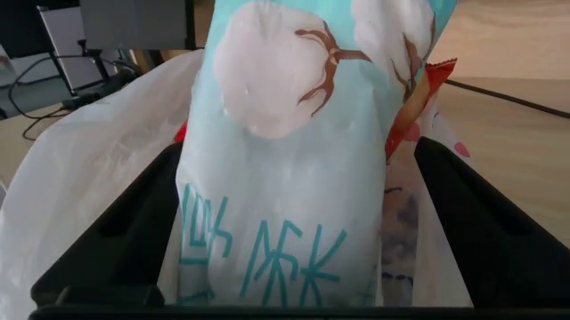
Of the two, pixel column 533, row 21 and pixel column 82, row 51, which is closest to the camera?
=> pixel column 533, row 21
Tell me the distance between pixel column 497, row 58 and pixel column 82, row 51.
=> 115.0 cm
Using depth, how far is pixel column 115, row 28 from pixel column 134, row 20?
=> 10.2 cm
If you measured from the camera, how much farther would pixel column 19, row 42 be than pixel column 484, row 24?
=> 196.9 cm
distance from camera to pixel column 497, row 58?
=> 36.5 cm
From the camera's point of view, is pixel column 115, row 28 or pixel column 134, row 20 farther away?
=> pixel column 115, row 28
